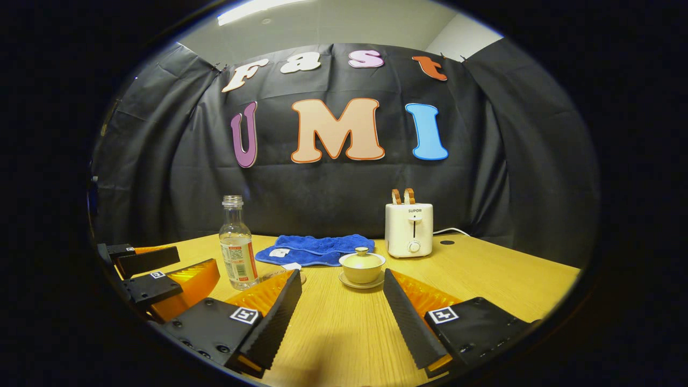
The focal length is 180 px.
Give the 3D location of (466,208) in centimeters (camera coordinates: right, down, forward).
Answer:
(55.8, 5.1, 63.2)

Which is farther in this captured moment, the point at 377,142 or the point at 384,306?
the point at 377,142

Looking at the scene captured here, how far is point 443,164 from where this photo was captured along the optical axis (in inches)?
25.05

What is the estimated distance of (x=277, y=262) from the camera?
41.4 centimetres

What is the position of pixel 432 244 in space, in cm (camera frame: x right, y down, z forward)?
(33.1, 19.4, 55.4)

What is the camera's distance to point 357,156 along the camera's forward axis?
66.0cm

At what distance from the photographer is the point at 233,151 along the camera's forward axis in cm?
67.8

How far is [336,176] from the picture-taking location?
0.674 m

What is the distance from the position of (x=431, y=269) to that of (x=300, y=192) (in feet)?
1.876

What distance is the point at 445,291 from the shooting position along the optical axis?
0.240m

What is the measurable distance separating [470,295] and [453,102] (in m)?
0.932

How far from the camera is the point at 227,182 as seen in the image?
68.8 cm

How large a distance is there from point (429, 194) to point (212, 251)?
2.866ft

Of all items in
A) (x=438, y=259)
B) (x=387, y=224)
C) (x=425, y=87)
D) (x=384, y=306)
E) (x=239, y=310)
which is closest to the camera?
(x=239, y=310)

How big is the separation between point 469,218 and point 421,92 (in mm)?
733

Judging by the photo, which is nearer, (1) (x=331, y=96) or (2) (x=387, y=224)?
(2) (x=387, y=224)

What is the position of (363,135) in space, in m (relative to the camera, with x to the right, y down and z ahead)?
(0.078, -0.290, 0.652)

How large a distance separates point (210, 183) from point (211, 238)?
0.327m

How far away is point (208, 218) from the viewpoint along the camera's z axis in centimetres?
65.1

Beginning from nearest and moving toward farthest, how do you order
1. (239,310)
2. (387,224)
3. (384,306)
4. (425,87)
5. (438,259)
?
1. (239,310)
2. (384,306)
3. (438,259)
4. (387,224)
5. (425,87)

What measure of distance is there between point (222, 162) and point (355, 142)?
66.0 centimetres

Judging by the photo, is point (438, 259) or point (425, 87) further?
point (425, 87)

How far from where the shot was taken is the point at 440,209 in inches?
25.67
